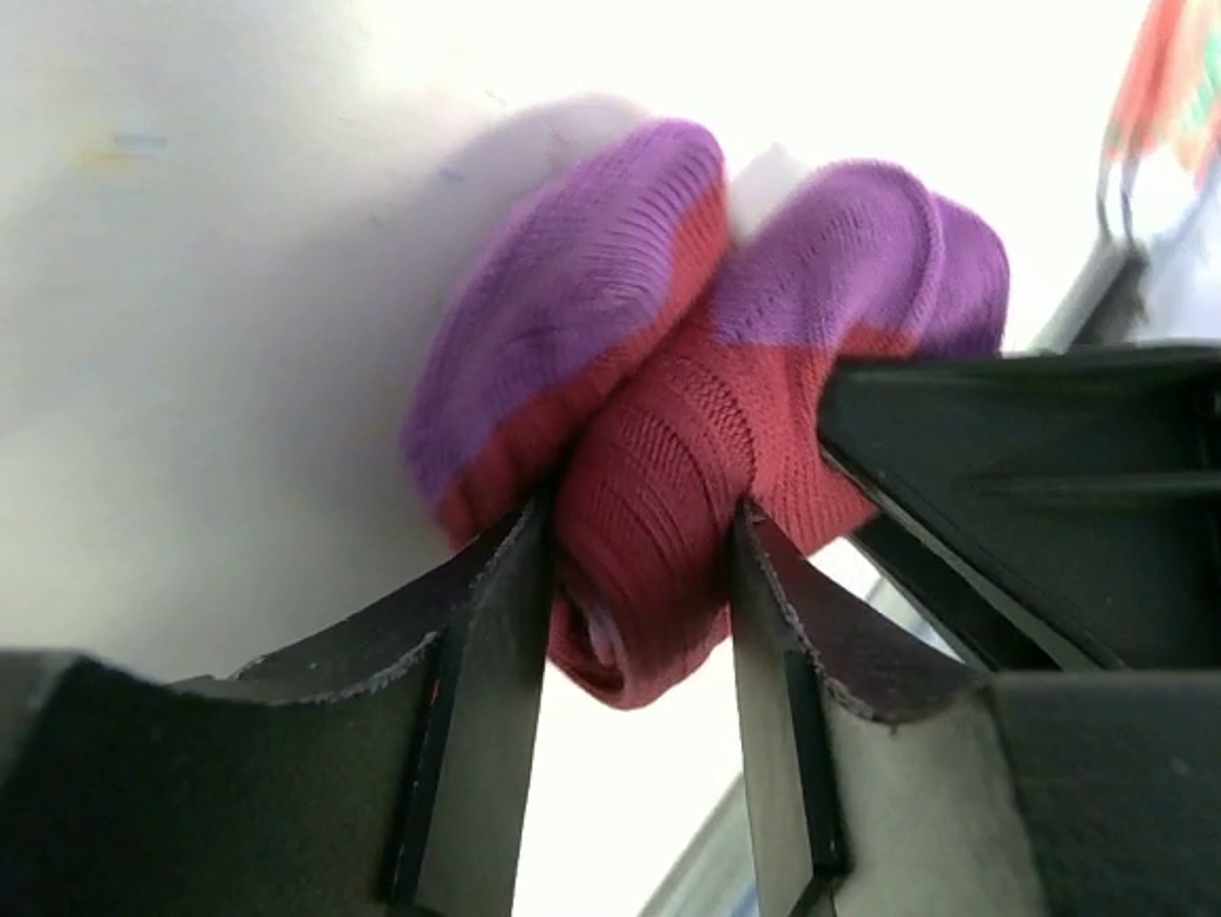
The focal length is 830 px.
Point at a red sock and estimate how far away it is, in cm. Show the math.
Pixel: (871, 267)
Opposite edges: (558, 664), (957, 205)
Apparent size = √((957 − 558)² + (664 − 205)²) = 608 px
True size ≈ 11.2 cm
Distance = focal length × true size / apparent size = 830 × 11.2 / 608 = 15.3 cm
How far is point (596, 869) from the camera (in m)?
0.232
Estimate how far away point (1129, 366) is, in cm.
14.6
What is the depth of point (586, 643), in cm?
14.5
